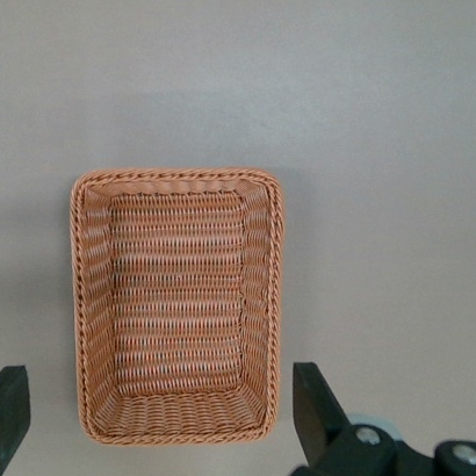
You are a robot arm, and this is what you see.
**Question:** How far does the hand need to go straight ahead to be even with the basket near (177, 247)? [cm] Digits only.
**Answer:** 40.1

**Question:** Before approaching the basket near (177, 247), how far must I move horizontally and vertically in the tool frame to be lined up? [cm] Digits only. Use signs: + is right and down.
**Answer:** [-0.3, 3.6]

